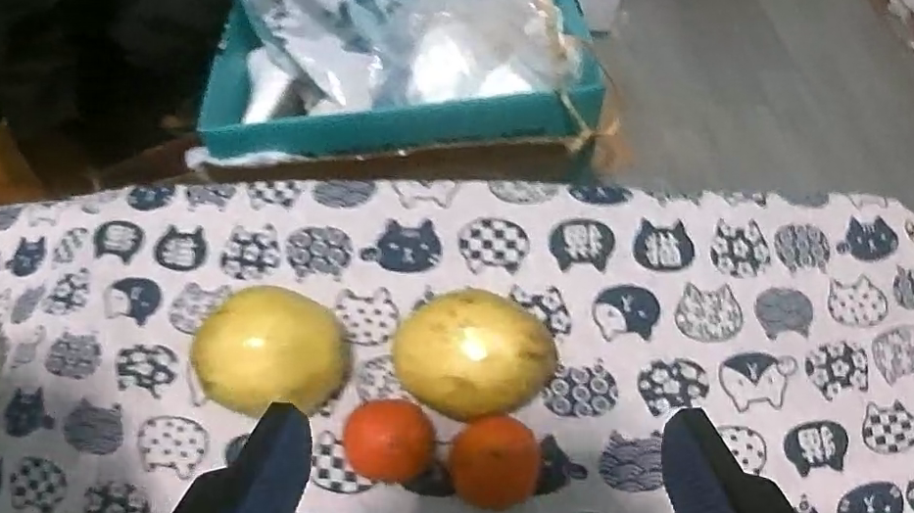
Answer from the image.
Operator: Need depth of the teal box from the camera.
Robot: 0.487 meters
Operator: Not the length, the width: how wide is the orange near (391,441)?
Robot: 0.044 meters
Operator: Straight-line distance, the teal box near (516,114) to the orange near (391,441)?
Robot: 0.305 meters
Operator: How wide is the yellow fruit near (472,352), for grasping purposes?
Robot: 0.071 meters
